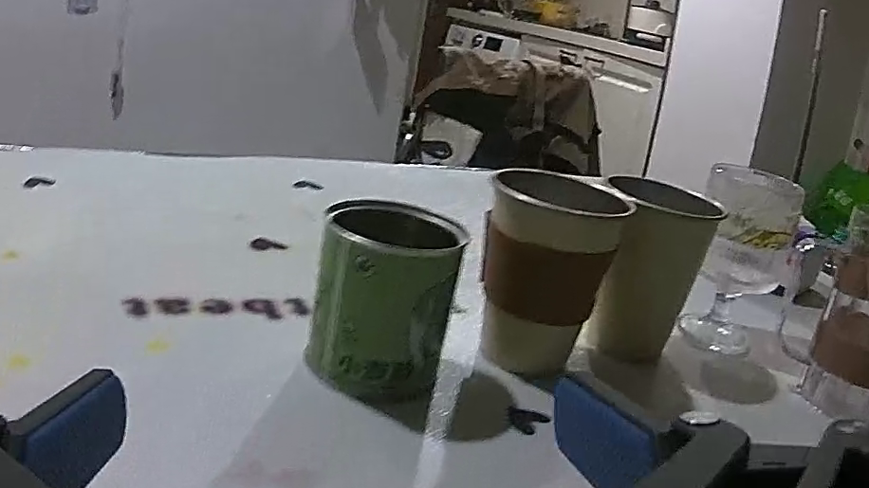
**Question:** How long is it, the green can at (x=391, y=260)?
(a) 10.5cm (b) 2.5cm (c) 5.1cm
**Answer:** (a) 10.5cm

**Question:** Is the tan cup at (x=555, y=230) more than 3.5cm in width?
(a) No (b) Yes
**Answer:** (b) Yes

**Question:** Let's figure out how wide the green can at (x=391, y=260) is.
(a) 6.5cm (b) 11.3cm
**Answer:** (a) 6.5cm

